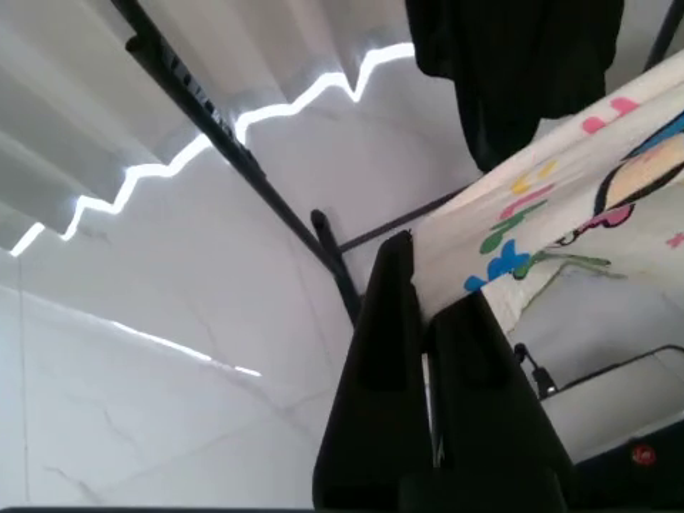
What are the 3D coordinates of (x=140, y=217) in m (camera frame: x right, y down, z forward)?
(-0.575, -0.112, 1.368)

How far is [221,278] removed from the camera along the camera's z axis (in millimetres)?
1226

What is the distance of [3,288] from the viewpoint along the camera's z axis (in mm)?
1400

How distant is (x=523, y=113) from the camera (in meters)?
0.647

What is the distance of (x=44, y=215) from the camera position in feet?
4.552

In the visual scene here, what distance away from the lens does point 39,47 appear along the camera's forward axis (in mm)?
1032

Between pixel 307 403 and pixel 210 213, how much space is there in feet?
1.964

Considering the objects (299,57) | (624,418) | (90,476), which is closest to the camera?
(624,418)

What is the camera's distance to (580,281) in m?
0.983

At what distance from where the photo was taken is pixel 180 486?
1.045m

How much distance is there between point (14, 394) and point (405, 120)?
126.2cm

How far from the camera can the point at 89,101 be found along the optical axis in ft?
3.891

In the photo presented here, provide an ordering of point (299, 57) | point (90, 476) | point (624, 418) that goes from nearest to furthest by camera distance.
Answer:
point (624, 418)
point (90, 476)
point (299, 57)

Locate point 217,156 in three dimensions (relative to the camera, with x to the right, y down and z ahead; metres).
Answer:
(-0.361, -0.293, 1.383)

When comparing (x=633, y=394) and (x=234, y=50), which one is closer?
(x=633, y=394)

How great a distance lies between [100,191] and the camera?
1404mm

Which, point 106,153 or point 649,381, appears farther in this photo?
point 106,153

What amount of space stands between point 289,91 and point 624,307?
104.1 centimetres

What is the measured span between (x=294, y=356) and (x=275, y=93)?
2.496 feet

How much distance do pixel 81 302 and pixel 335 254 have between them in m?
0.723

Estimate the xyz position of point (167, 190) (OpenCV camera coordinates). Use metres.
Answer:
(-0.502, -0.191, 1.378)

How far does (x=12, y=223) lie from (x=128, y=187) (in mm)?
335
